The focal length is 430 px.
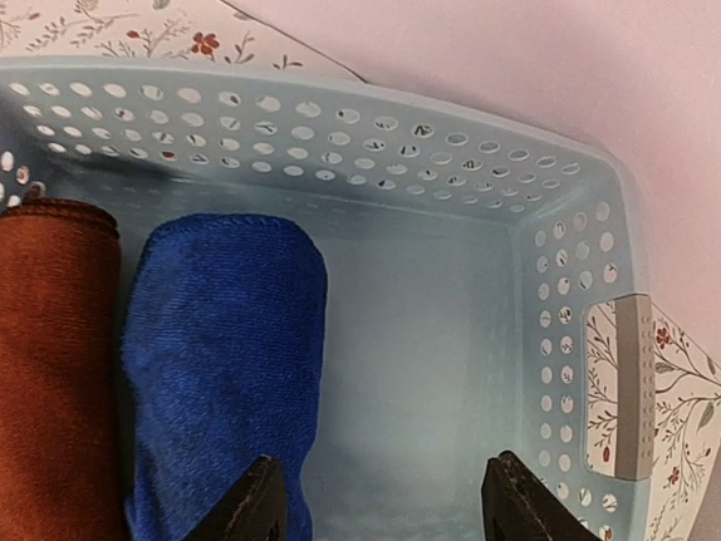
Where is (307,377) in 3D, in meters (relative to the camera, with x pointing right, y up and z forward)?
(-0.018, -0.036, 0.141)

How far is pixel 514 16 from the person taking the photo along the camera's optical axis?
155mm

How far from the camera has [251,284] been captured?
137 mm

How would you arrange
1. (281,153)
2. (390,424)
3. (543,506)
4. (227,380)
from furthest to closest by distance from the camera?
(390,424) > (281,153) > (227,380) > (543,506)

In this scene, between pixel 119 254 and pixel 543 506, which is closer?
pixel 543 506

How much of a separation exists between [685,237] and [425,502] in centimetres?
20.8

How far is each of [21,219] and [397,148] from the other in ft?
0.499

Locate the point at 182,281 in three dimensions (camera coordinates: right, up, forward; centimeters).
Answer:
(-5.7, -0.4, 12.8)

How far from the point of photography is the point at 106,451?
130 mm

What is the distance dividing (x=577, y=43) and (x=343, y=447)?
0.690ft

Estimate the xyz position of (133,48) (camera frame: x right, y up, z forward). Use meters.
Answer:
(-0.138, 0.131, 0.208)

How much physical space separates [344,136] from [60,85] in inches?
4.51

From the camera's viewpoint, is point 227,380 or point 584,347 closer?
point 227,380

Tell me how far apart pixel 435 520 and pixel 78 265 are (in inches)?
7.77

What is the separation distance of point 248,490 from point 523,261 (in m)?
0.196

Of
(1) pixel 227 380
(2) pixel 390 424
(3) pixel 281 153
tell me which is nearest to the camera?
(1) pixel 227 380

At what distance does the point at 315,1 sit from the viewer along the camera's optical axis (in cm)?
20.3

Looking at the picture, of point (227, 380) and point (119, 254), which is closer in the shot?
point (227, 380)

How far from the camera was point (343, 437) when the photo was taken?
19.1 cm

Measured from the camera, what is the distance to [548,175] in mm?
181

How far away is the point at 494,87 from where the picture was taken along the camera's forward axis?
19.6 cm

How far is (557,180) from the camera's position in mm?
185

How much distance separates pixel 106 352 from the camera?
5.59 inches
